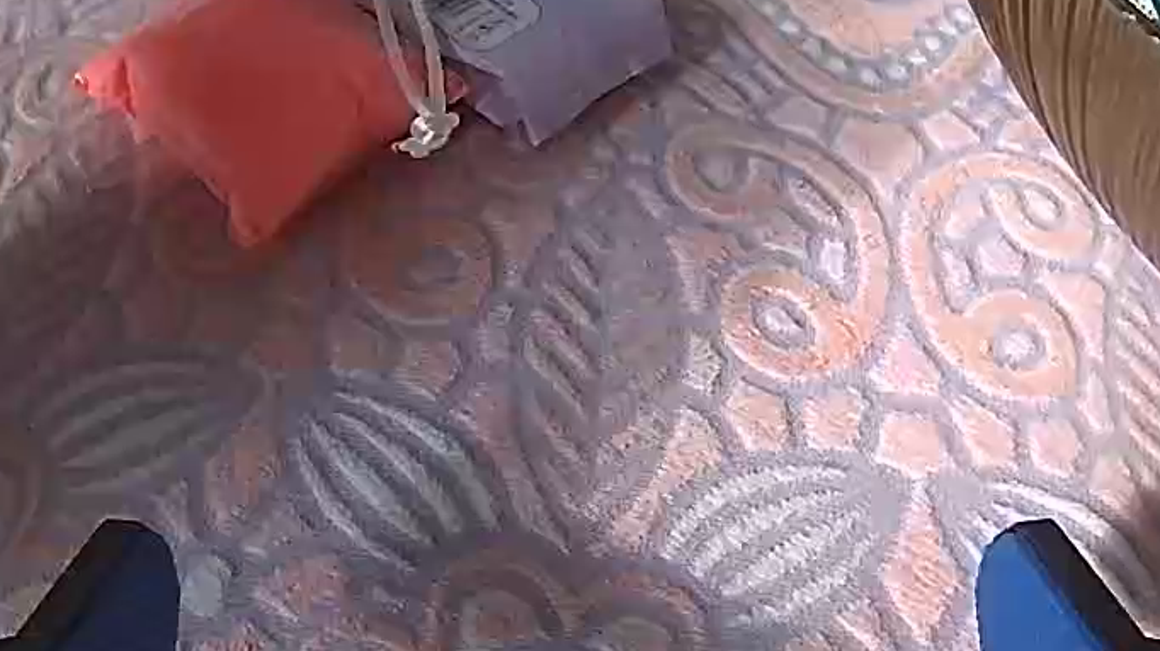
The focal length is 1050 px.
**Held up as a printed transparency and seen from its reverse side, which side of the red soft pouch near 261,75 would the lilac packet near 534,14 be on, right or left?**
left

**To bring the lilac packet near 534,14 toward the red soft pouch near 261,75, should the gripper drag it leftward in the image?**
yes

